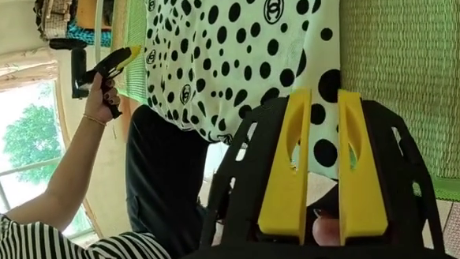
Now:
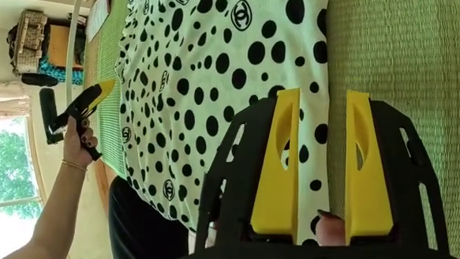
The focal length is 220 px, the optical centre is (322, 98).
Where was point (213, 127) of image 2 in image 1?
[236, 10]
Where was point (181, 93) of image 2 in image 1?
out of view
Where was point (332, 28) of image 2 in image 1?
out of view
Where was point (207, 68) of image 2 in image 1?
out of view
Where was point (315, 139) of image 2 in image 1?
out of view
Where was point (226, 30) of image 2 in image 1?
out of view
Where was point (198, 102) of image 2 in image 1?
out of view
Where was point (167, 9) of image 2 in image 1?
out of view
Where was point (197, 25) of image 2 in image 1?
out of view
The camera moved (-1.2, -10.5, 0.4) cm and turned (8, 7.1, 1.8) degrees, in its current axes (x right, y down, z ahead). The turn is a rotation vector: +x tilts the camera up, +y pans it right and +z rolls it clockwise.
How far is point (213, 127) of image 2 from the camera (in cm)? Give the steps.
Same point in image 1: (236, 10)
Lens distortion: too large to triangulate
Estimated depth ~ 25.0 cm
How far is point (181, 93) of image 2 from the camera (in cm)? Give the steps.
Same point in image 1: out of view, so can't triangulate
Estimated depth ~ 27.1 cm
